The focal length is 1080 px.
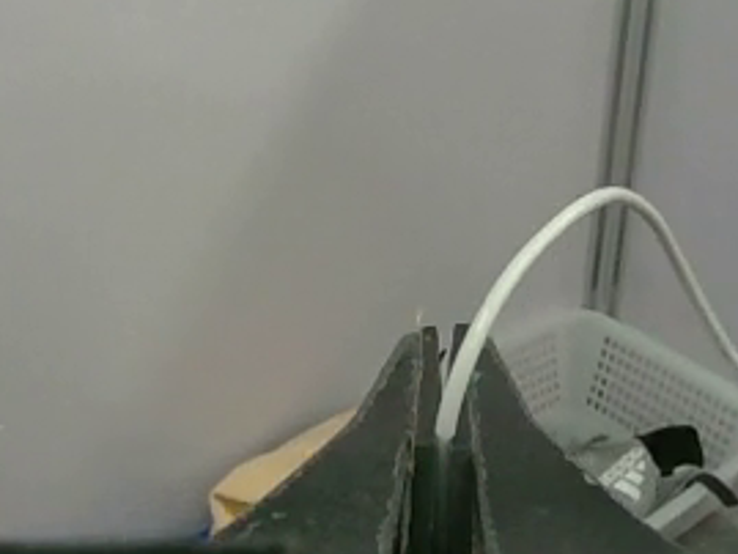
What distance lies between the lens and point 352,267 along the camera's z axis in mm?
915

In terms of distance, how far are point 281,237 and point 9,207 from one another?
0.215m

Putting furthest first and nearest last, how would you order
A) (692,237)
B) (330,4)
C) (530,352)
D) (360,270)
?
1. (530,352)
2. (692,237)
3. (360,270)
4. (330,4)

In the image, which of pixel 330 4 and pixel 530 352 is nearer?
pixel 330 4

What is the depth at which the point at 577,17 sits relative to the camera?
3.072 feet

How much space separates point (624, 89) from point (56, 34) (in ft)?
1.720

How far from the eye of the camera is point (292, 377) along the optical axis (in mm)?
930

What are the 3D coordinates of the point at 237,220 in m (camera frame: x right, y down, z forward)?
(-0.099, -0.044, 0.830)

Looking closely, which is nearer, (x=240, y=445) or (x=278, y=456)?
(x=278, y=456)

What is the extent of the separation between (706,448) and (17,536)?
1.962 ft

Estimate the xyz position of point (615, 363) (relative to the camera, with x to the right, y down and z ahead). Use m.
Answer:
(0.249, 0.086, 1.070)

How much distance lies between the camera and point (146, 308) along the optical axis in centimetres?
81.9

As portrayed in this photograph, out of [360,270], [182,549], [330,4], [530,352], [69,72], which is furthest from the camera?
[530,352]

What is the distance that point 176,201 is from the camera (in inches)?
31.28

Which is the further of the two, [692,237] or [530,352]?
[530,352]

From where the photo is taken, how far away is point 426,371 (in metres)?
0.127

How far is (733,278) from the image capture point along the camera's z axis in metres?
0.958

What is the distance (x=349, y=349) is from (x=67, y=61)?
0.369 metres

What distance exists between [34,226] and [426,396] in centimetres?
66.7

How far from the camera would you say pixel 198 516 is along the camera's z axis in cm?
93.9

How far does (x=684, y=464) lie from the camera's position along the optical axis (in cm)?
97.2

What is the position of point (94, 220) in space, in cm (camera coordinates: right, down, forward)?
(-18.9, -4.0, 76.5)

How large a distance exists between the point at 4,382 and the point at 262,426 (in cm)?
23.3
